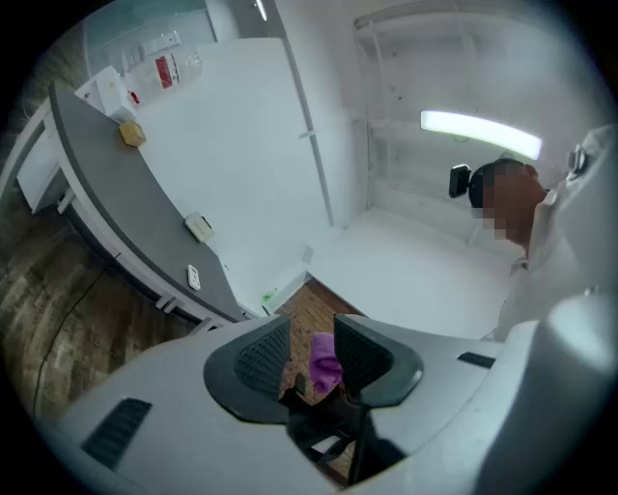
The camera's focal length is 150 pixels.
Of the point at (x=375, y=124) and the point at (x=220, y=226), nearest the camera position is the point at (x=220, y=226).
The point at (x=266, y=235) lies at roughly 1.4 m from the camera.
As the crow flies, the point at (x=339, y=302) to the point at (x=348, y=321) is 1.7 m.
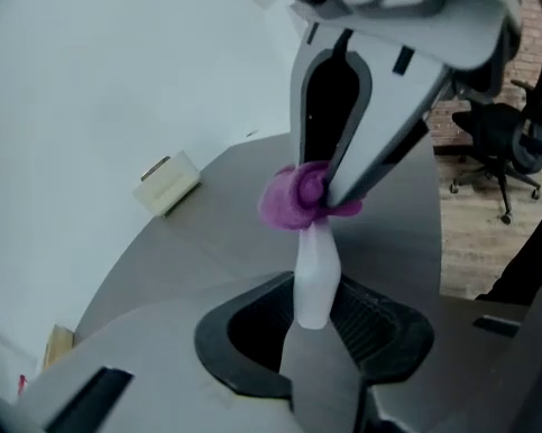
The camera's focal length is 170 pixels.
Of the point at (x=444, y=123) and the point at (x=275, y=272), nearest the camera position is the point at (x=275, y=272).
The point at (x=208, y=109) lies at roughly 0.7 m from the camera.
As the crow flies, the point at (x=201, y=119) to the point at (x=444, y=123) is 1.6 m.
